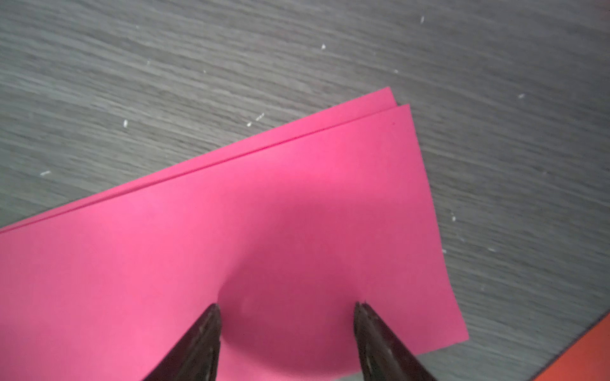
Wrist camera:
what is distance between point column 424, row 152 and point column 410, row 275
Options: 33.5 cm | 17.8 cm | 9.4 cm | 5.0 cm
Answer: 5.0 cm
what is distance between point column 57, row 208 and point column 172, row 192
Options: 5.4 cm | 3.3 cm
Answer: 5.4 cm
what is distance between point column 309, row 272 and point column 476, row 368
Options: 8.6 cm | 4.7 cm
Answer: 8.6 cm
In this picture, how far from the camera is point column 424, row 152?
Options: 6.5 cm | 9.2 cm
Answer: 9.2 cm
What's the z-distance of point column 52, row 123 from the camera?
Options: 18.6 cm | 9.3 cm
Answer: 9.3 cm
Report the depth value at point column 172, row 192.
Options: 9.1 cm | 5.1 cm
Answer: 9.1 cm
